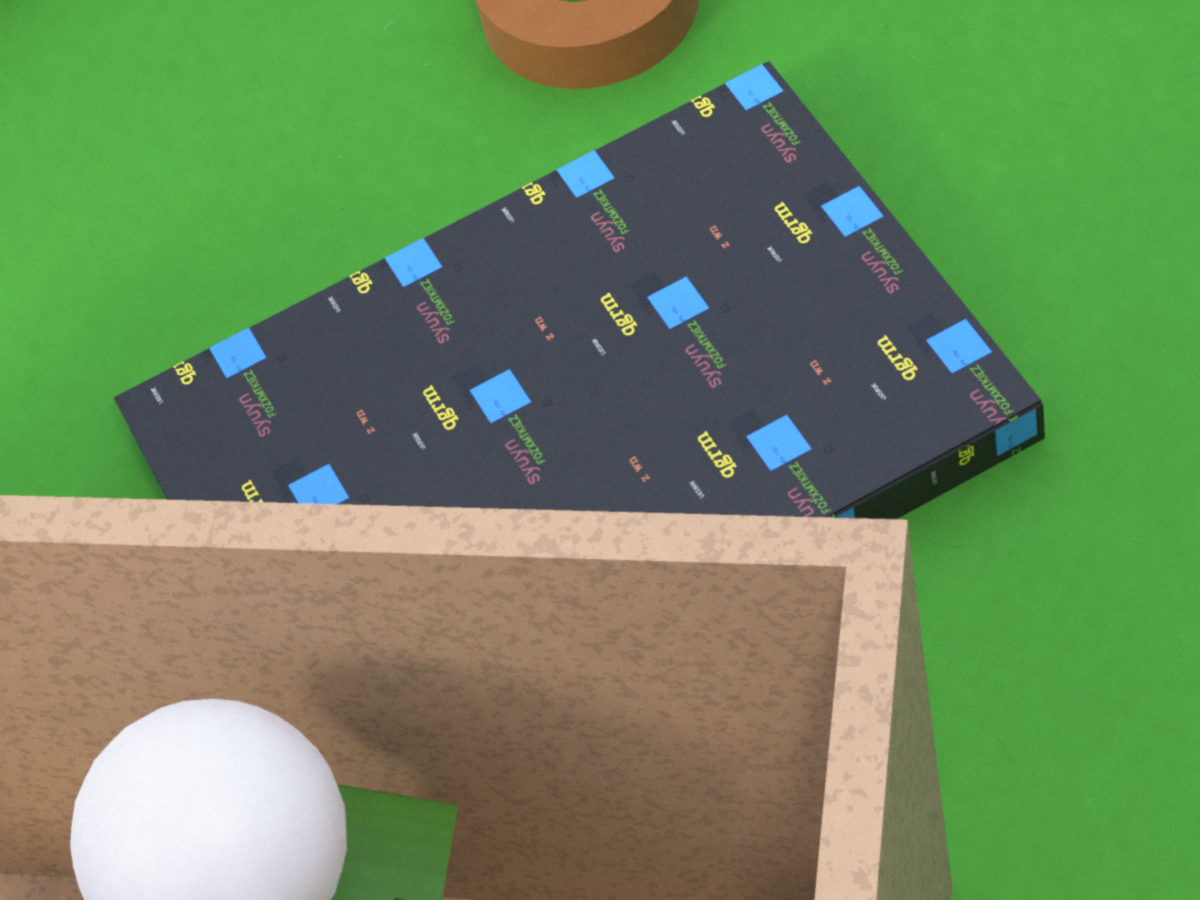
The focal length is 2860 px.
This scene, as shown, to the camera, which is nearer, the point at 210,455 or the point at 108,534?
the point at 108,534

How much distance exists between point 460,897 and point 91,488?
175mm

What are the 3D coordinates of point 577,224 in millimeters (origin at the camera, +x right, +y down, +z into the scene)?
(-6, -64, 812)

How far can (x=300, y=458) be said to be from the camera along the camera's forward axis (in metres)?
0.78

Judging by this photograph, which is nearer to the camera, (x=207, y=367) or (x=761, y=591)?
(x=761, y=591)

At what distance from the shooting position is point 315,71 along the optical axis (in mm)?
884

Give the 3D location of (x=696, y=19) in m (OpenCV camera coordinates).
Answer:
(0.029, -0.131, 0.872)

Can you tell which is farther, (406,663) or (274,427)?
(274,427)

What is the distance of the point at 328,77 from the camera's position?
2.894 feet

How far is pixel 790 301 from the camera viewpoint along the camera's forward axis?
0.79m

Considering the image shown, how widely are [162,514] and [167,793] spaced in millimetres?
59

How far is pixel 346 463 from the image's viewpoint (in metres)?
0.78

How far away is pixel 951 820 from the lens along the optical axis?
71.1cm

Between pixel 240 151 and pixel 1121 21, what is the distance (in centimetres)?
26.7

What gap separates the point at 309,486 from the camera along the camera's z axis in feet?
2.55

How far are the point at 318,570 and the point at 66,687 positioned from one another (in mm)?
91

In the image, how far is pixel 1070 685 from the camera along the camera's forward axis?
727 millimetres
